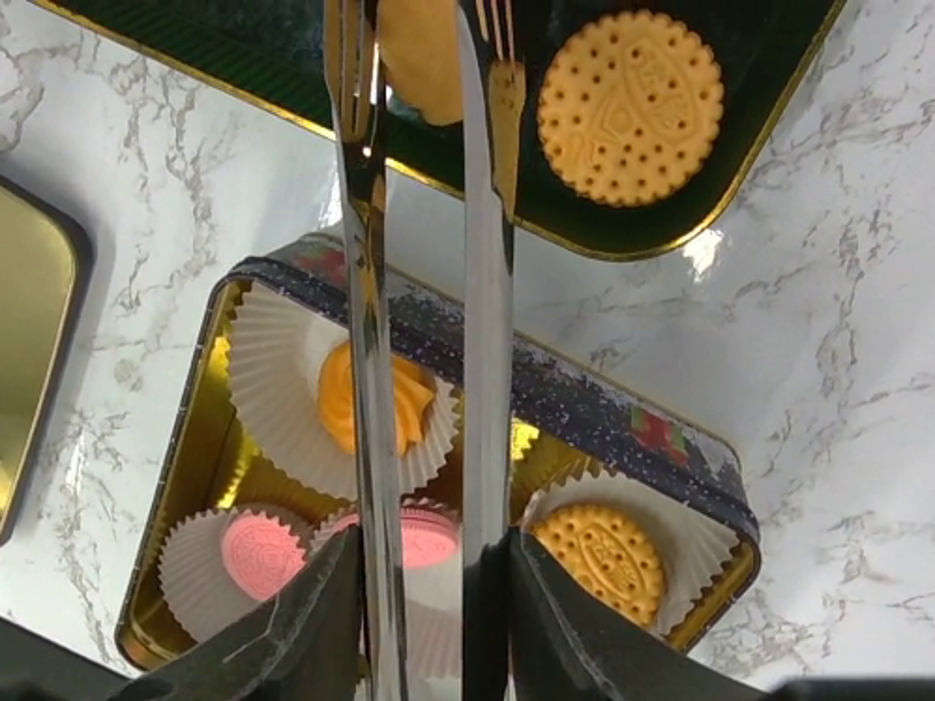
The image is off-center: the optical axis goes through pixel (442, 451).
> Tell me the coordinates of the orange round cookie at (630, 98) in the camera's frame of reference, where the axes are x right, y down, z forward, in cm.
(4.9, -9.2, 19.0)
